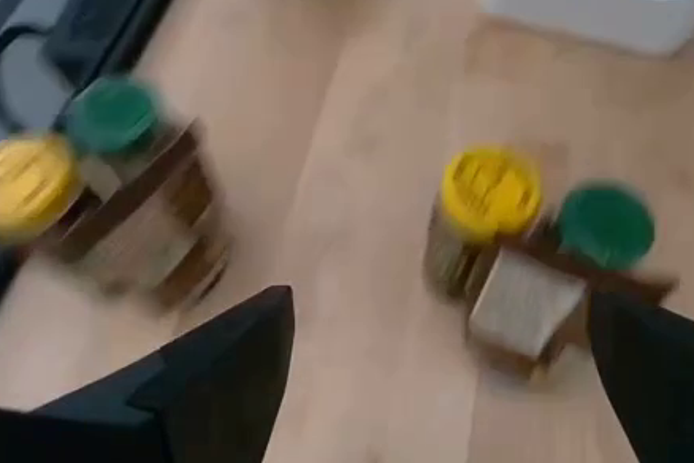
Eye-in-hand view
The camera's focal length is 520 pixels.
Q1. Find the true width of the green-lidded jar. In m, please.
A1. 0.043

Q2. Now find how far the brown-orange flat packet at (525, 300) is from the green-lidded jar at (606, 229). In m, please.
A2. 0.051

